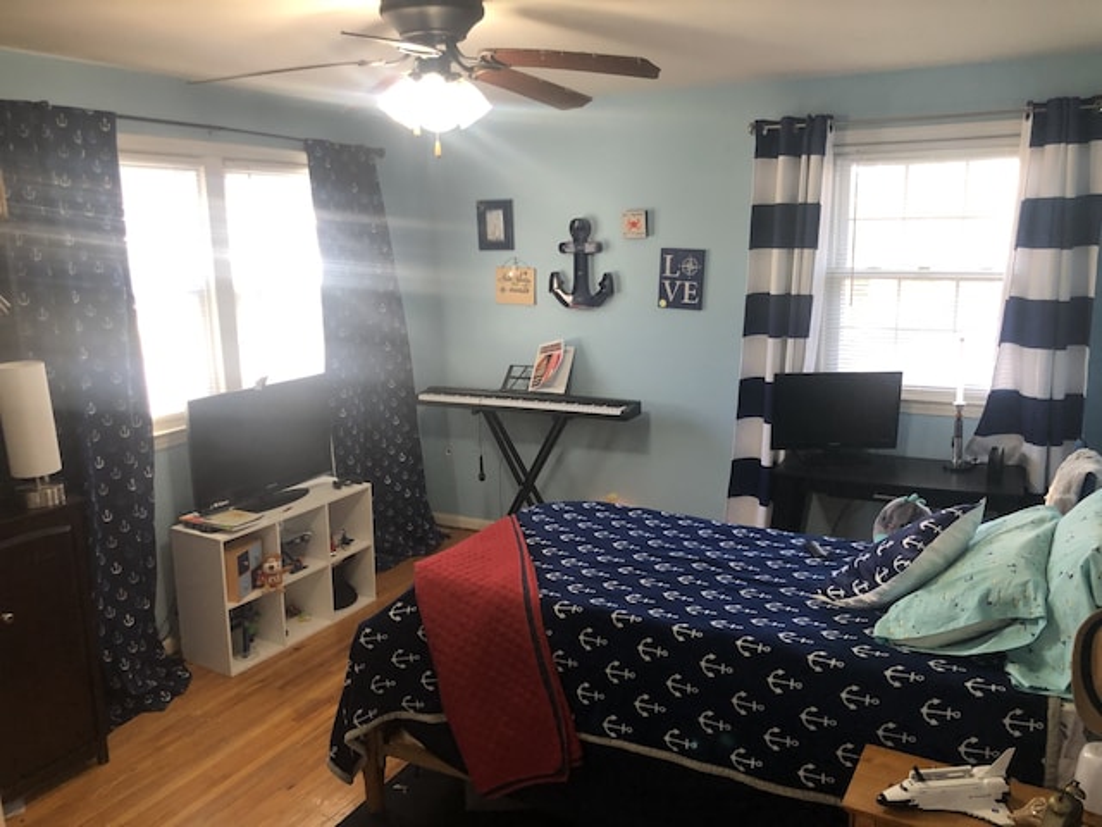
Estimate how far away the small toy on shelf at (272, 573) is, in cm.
363.3
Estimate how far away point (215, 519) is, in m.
3.551
